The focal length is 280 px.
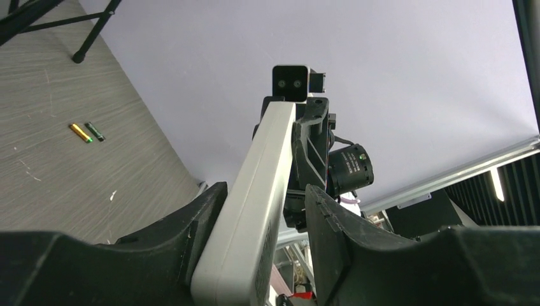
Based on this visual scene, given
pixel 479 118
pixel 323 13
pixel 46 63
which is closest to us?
pixel 46 63

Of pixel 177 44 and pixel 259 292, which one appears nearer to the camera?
pixel 259 292

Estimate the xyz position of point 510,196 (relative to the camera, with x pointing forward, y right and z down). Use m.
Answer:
(3.336, 2.949, 0.519)

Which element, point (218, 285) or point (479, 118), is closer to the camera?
point (218, 285)

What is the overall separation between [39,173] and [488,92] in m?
1.00

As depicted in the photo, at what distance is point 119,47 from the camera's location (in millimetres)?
707

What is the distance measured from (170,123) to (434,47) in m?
0.73

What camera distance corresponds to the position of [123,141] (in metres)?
0.60

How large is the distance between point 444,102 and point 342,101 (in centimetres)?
27.8

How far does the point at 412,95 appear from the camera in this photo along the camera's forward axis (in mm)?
739

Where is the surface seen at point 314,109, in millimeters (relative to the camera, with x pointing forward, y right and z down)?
(268, 43, -43)

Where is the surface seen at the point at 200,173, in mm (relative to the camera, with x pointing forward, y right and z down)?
(834, -211, 59)

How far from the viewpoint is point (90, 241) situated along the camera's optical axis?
43.1cm

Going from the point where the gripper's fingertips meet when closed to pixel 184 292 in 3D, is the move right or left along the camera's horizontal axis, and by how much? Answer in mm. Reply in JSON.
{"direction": "left", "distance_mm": 20}

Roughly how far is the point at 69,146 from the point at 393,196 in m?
0.83

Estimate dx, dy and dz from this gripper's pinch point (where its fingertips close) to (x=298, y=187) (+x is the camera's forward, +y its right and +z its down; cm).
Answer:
(9.5, 2.9, 1.1)

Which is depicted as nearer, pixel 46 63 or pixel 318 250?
pixel 318 250

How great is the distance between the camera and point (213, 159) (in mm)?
819

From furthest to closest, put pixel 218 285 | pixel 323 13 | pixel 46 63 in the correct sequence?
pixel 323 13 → pixel 46 63 → pixel 218 285

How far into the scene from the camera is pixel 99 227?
455 millimetres

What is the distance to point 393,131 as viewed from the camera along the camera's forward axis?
777 mm

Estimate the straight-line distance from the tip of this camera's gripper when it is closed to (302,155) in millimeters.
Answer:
58

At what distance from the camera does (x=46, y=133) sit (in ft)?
1.44

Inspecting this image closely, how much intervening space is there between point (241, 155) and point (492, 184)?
418.9 centimetres

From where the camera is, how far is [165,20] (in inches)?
26.96

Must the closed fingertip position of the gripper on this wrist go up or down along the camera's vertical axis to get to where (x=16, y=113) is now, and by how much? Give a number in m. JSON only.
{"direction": "up", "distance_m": 0.079}

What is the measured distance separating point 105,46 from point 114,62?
44 mm
